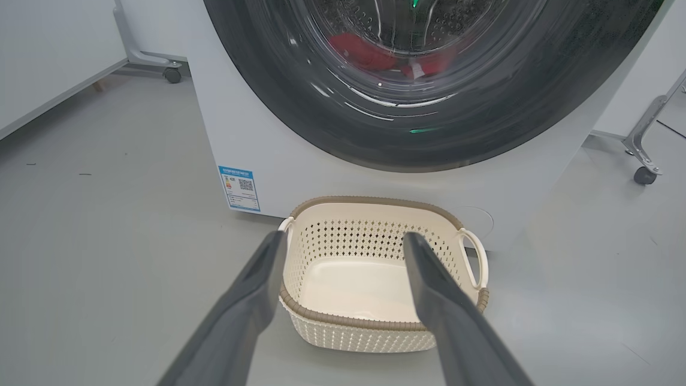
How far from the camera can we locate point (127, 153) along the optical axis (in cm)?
81.0

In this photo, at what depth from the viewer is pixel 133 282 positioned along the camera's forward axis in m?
0.519

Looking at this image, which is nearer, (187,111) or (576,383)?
(576,383)

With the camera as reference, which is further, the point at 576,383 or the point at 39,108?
the point at 39,108

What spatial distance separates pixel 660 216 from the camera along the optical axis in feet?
2.648

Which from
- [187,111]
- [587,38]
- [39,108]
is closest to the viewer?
[587,38]

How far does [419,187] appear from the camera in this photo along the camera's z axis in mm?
522

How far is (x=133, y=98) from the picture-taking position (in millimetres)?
1056

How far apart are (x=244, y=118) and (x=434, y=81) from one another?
298 millimetres

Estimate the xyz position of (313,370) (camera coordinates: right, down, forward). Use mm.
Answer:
(-46, 273, 430)

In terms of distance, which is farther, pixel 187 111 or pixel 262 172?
pixel 187 111

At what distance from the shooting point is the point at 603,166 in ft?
3.249

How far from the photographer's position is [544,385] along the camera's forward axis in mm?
428

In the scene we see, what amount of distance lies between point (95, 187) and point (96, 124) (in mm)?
331

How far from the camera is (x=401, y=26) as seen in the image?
42.4cm

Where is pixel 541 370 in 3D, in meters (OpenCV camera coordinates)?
(0.331, 0.296, 0.448)

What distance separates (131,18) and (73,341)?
1.094 m

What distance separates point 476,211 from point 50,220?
2.871 feet

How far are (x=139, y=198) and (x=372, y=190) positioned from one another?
549mm

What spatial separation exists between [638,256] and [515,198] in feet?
1.609

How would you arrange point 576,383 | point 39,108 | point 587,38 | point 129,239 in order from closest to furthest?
point 587,38
point 576,383
point 129,239
point 39,108

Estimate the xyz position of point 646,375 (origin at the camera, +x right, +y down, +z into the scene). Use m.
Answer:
(0.532, 0.318, 0.449)

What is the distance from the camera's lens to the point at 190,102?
1.058m
